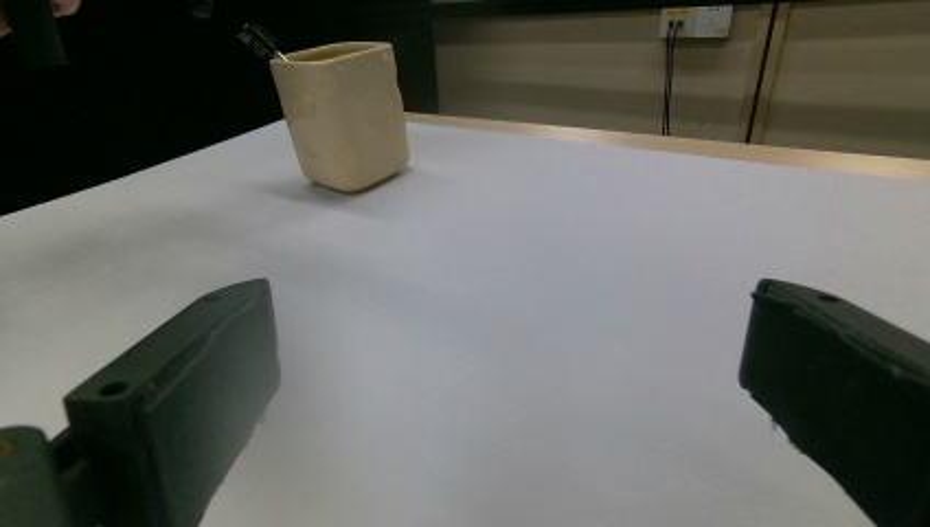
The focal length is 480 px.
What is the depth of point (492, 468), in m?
0.176
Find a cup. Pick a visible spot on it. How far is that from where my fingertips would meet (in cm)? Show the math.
Where the fingertips would meet: at (501, 290), depth ≈ 11.2 cm
Cup: at (336, 77), depth ≈ 35.7 cm
Ahead = object depth − fingertip depth = 35.7 − 11.2 = 24.5 cm
Right of the fingertips ≈ -10.4 cm
Down from the fingertips ≈ -14.5 cm
Straight-line distance = √(ahead² + right² + down²) = √(24.5² + (-10.4)² + (-14.5)²) = 30.3 cm
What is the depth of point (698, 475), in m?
0.164
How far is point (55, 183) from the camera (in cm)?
69.3
